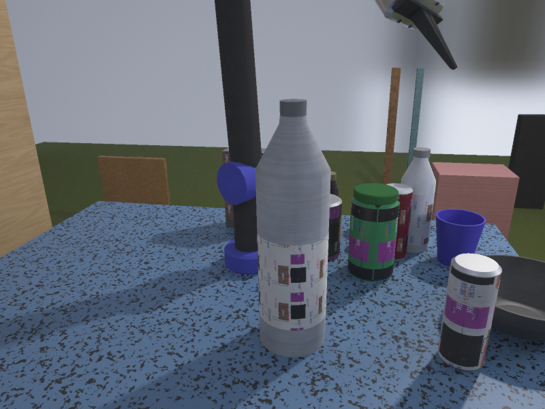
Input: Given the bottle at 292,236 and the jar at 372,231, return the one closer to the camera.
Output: The bottle.
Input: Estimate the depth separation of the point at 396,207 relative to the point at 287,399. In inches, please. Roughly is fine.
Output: 8 in.
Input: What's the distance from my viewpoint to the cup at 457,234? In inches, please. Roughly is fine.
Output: 28 in.
